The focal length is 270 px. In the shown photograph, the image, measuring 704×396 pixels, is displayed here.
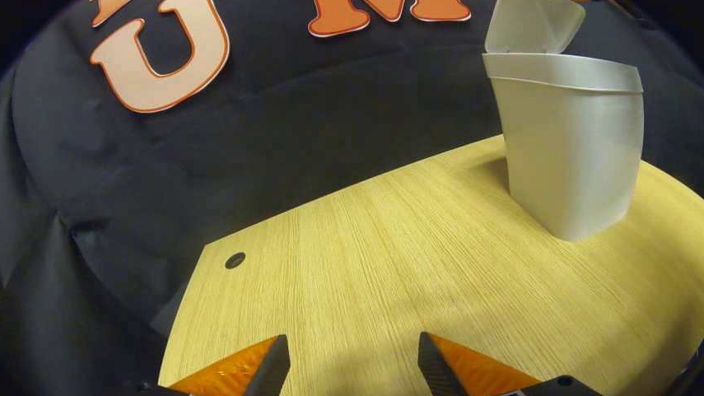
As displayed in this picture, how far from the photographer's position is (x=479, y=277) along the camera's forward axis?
26.0cm

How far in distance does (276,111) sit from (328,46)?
155mm

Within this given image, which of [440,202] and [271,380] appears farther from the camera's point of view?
[440,202]

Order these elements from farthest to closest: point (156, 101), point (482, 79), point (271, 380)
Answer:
point (482, 79) > point (156, 101) > point (271, 380)

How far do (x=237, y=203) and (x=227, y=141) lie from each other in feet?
0.468

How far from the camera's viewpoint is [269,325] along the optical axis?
11.38 inches

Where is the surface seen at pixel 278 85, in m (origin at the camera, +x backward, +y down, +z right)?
(-0.385, -0.215, -0.119)

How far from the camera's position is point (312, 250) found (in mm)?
400

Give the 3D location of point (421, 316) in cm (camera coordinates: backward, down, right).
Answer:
(-24.1, 14.0, 7.4)

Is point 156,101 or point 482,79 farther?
point 482,79

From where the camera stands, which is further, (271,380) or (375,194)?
(375,194)

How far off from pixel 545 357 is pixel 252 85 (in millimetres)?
554

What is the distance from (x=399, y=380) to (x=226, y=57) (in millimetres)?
538

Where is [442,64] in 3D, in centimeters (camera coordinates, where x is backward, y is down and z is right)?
(-42.9, -30.2, 17.4)

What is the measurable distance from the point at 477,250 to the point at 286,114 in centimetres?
37.7

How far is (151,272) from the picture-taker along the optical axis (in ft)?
1.363

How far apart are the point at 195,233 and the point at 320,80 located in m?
0.420

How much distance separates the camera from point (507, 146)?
1.067 feet

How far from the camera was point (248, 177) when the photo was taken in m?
0.454

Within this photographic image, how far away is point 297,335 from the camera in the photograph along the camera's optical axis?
0.264m

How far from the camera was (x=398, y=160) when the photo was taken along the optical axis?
51.8 cm

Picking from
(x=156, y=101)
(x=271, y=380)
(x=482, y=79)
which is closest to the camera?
(x=271, y=380)

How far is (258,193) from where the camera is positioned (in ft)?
1.570
